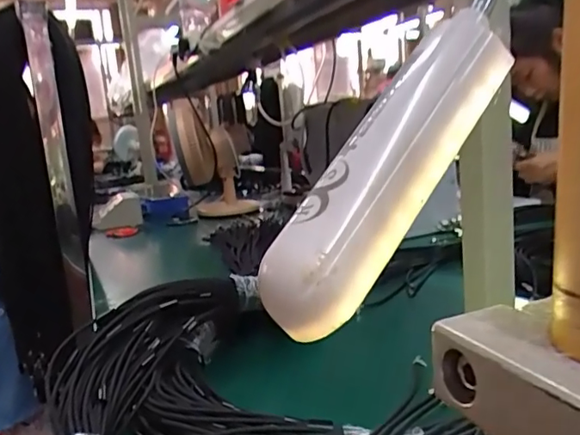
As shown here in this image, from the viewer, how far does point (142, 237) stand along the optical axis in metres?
1.486

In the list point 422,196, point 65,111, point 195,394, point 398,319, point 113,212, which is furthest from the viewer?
point 113,212

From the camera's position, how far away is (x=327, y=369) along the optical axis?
71.6cm

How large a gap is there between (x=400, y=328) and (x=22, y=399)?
1118 millimetres

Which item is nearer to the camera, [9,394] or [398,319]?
[398,319]

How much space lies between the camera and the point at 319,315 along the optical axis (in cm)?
10.5

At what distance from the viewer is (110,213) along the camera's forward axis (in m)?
1.525

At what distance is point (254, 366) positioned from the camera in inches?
28.68

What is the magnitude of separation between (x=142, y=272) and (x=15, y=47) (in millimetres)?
662

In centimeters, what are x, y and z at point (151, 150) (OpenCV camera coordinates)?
(-66.2, -32.1, 258.3)

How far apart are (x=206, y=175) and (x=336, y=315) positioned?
141.9 cm

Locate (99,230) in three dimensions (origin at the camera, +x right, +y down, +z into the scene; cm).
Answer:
(-52.7, 3.7, 148.8)

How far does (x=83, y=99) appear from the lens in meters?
1.027

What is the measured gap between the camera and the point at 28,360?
1.067 meters

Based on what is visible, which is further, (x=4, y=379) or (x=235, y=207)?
(x=235, y=207)

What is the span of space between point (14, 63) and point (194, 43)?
449 millimetres

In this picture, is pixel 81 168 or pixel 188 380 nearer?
pixel 188 380

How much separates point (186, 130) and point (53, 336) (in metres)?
0.647

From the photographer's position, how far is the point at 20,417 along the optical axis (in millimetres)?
1378

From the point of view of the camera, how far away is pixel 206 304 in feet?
1.823

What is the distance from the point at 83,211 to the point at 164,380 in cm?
66.7

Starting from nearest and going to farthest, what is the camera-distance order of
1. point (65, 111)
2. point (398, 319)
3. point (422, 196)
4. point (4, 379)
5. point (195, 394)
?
point (422, 196) < point (195, 394) < point (398, 319) < point (65, 111) < point (4, 379)

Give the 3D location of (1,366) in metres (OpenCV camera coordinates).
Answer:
(-0.730, 0.377, 1.345)
